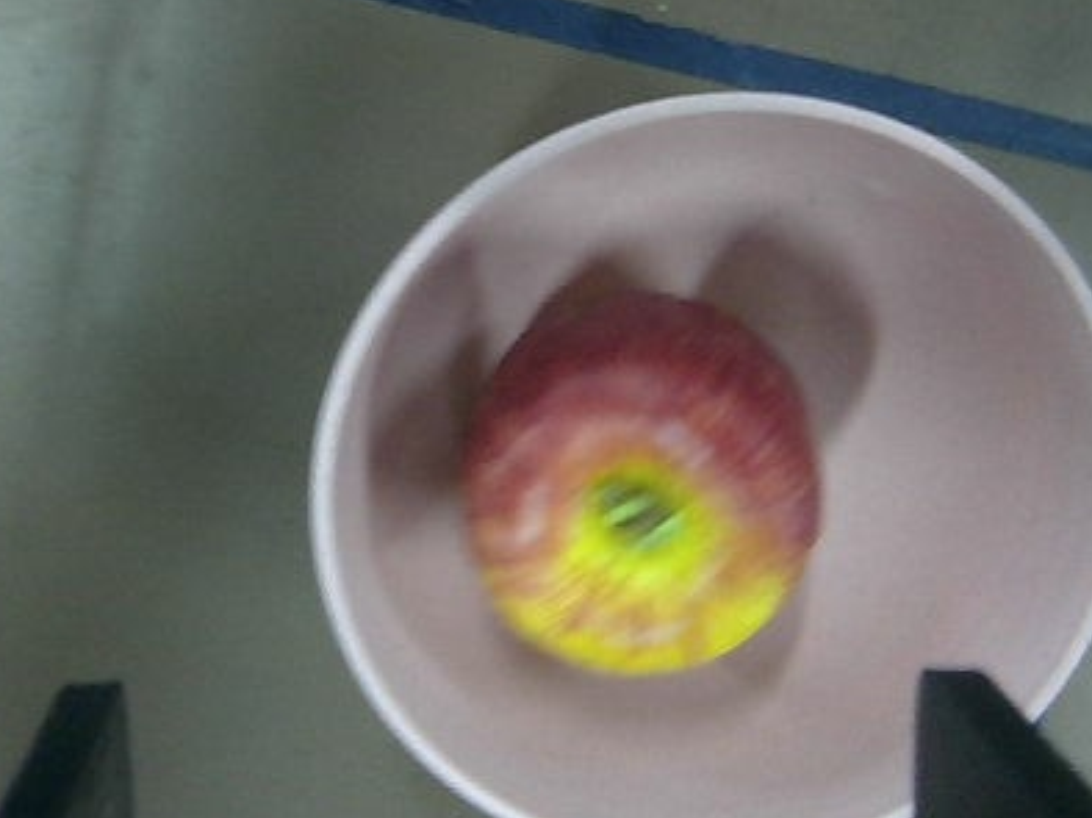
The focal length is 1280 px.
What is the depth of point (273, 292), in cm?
29.2
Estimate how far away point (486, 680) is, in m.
0.269
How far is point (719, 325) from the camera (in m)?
0.261
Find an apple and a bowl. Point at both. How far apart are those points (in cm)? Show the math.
Apple: pixel (641, 461), depth ~ 24.4 cm
Bowl: pixel (938, 325), depth ~ 27.0 cm
Gap in the image plane ~ 7.1 cm
Depth gap = 27.0 - 24.4 = 2.6 cm
Total distance = sqrt(gap in the image plane**2 + depth gap**2) = sqrt(7.1**2 + 2.6**2) = 7.6 cm
